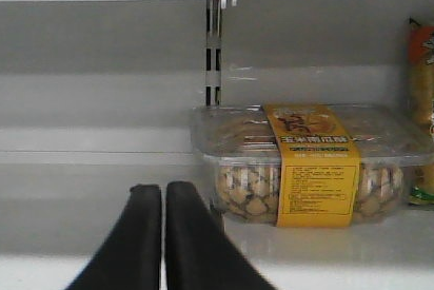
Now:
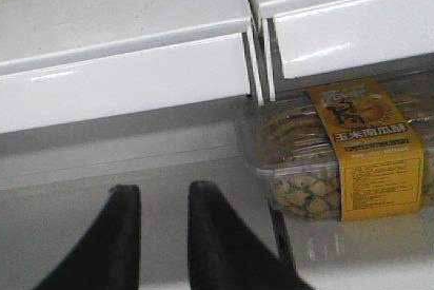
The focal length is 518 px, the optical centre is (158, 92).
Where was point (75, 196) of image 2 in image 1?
[20, 177]
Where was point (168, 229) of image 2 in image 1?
[108, 214]
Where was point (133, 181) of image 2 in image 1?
[81, 172]
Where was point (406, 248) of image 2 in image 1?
[332, 254]
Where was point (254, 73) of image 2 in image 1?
out of view
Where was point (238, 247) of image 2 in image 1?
on the gripper
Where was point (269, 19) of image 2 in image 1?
out of view
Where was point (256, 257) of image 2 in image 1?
on the gripper
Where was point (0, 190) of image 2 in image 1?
out of view
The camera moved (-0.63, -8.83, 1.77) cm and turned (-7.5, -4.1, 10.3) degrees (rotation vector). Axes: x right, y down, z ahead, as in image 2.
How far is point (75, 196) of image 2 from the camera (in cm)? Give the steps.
Match in image 1: (20, 177)
Lens distortion: small
Without the rotation = (20, 177) rotated by (7.5, 4.1, -10.3) degrees = (71, 127)
Shift in y = 127 − 196 = -69 px
Pixels from centre = 127 − 92 = 35 px
Depth = (focal length × move down − pixels from centre × move ahead) / shift = (518 × (-8.83) − 35 × 1.77) / (-69) = (-4573.94 − 61.95) / (-69) = -4635.89 / (-69) = 67.2 cm
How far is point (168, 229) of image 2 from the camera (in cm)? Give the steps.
Match in image 1: (108, 214)
Lens distortion: small
Without the rotation = (108, 214) rotated by (7.5, 4.1, -10.3) degrees = (162, 148)
Shift in y = 148 − 229 = -81 px
Pixels from centre = 148 − 92 = 56 px
Depth = (focal length × move down − pixels from centre × move ahead) / shift = (518 × (-8.83) − 56 × 1.77) / (-81) = (-4573.94 − 99.12) / (-81) = -4673.06 / (-81) = 57.7 cm
